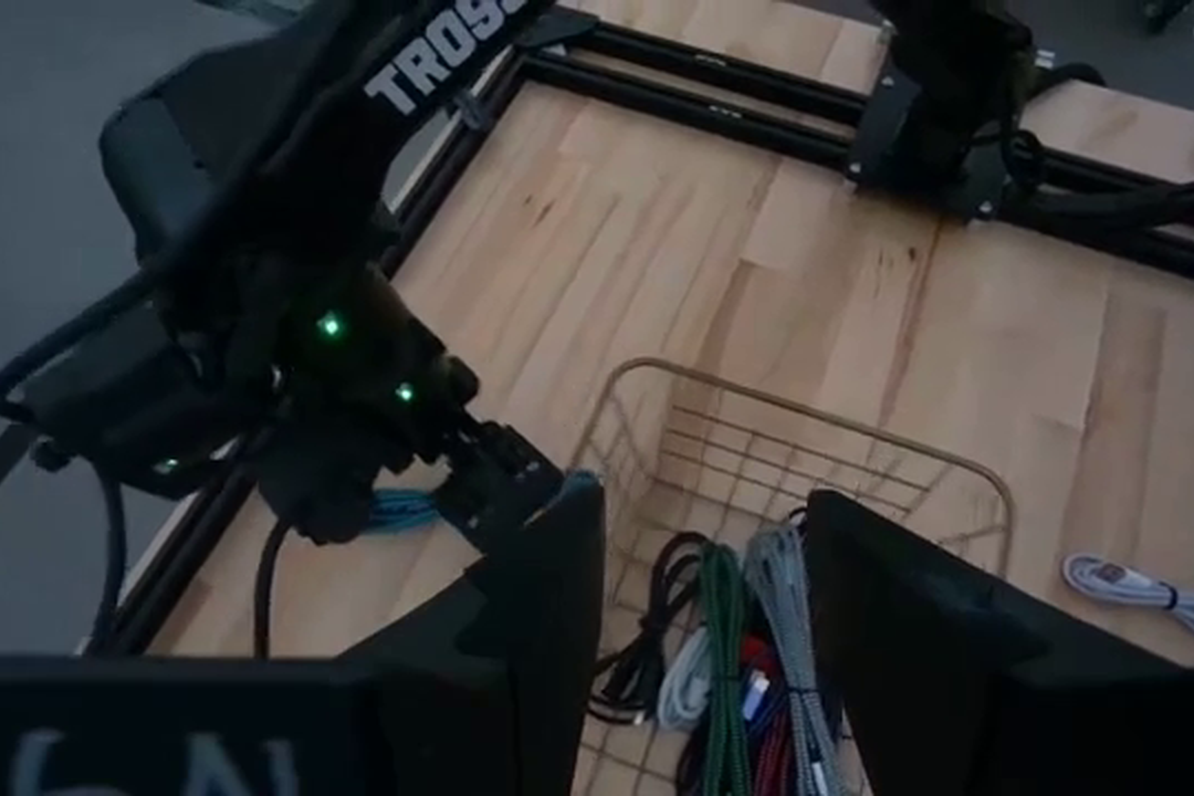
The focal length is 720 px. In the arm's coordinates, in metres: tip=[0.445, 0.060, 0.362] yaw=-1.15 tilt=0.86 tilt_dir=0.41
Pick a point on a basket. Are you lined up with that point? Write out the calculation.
Basket: pixel (708, 454)
Where the gripper would land if lowered straight down: (672, 736)
Offset right in the image ≈ 0.028 m
Offset up in the image ≈ 0.181 m
Image right, in the arm's axes = (cos(yaw), sin(yaw)) = (cos(-1.15), sin(-1.15)) = (0.408, -0.913)
Image up, in the arm's axes = (-sin(yaw), cos(yaw)) = (0.913, 0.408)
Move = offset right × image right + offset up × image up = 0.028 × (0.408, -0.913) + 0.181 × (0.913, 0.408) = (0.177, 0.048) m
New position = tip + move = (0.445, 0.060) + (0.177, 0.048) = (0.622, 0.108) m
Length of the move = √(0.177² + 0.048²) = 0.183 m
Lined up (within 0.02 m)? 0.183 ≥ 0.02, so no
